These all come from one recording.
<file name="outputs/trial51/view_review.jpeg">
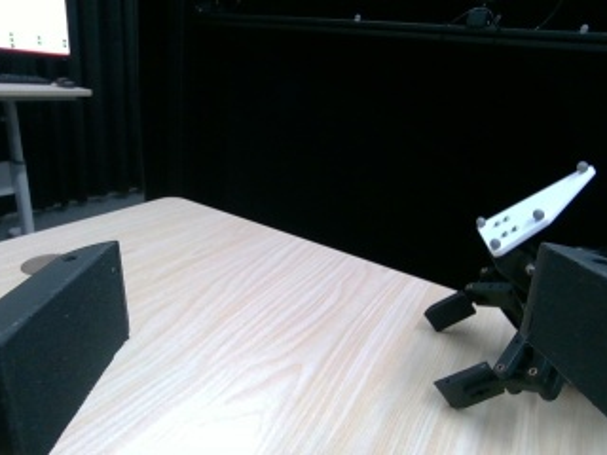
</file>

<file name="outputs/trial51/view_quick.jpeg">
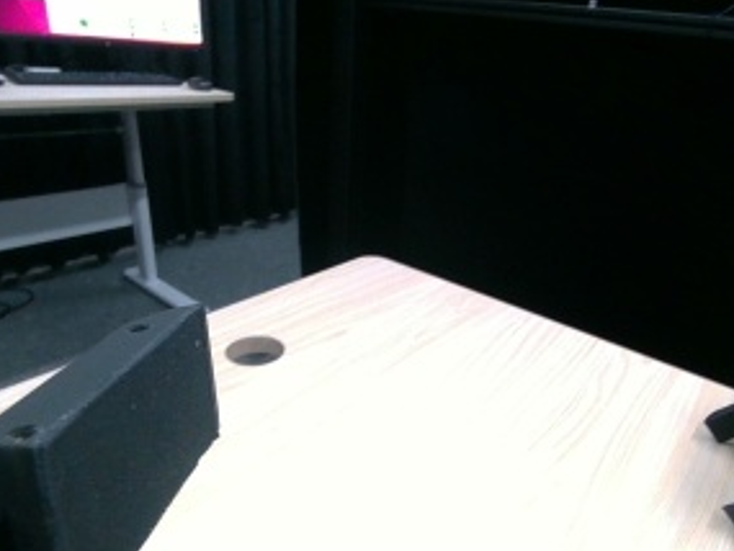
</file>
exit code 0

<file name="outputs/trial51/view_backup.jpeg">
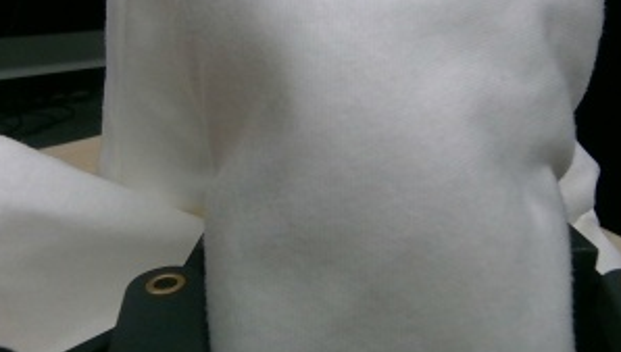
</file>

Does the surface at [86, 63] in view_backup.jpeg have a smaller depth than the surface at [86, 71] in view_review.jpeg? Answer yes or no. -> Yes
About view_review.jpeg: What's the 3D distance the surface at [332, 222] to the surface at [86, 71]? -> About 5.7 ft
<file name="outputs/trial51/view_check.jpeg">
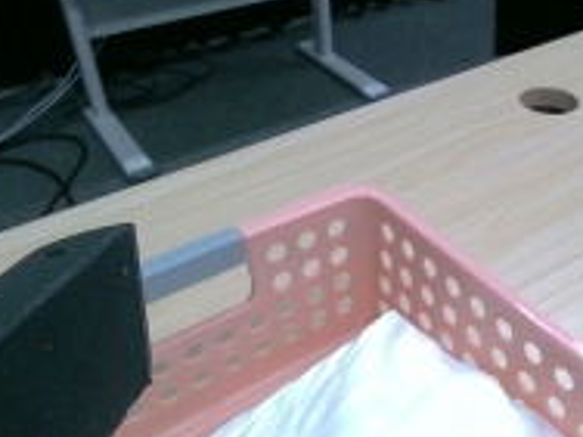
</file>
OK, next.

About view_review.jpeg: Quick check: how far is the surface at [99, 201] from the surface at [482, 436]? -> About 8.7 ft
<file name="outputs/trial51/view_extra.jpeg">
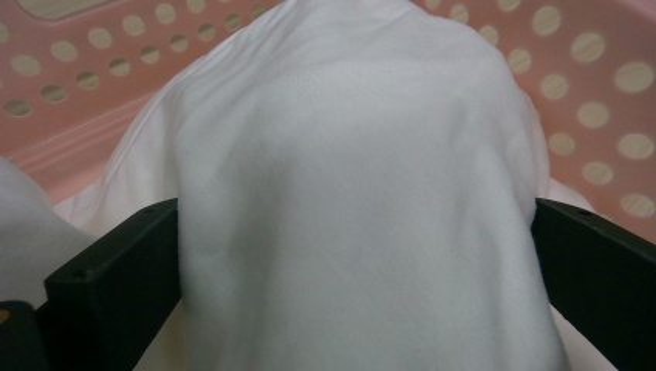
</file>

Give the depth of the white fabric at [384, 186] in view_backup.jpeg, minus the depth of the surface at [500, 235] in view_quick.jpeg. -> -4.9 ft
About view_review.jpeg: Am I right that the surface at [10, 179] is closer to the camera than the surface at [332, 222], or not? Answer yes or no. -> No
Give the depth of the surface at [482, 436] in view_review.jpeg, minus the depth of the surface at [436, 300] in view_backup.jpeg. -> 0.7 ft
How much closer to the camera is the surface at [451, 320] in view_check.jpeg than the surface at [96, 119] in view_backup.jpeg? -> 5.8 ft
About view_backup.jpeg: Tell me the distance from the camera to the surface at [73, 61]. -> About 6.1 ft
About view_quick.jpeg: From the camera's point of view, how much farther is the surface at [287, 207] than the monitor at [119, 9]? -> About 3.7 ft
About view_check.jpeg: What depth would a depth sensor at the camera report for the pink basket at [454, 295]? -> About 0.9 ft
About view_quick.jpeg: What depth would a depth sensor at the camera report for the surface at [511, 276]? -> About 5.1 ft
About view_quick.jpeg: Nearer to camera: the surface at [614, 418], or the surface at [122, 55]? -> The surface at [614, 418]
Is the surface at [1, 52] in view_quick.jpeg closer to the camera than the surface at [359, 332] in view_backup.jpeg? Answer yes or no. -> No
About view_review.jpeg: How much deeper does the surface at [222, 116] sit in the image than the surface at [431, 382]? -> About 4.4 ft
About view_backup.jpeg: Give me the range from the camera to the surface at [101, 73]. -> About 7.6 ft
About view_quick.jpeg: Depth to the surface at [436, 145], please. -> About 5.4 ft
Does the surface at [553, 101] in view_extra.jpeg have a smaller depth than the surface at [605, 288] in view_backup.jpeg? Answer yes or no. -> No
